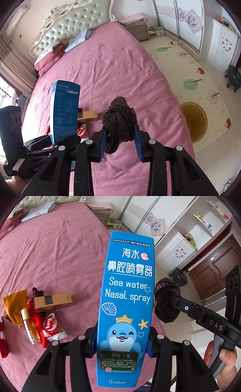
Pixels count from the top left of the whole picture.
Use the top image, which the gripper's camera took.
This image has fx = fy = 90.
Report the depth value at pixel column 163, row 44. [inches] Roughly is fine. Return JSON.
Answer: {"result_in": 50}
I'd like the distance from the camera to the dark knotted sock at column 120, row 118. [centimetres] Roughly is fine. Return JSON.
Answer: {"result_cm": 11}
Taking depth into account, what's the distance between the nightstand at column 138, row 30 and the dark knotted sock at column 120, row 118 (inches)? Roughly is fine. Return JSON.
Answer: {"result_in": 69}
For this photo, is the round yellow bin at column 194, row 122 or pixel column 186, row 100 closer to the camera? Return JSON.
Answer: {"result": "round yellow bin at column 194, row 122"}
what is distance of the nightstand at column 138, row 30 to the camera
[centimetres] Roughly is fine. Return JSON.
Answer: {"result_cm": 126}
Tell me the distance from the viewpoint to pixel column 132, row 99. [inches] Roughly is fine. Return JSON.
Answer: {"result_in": 15}
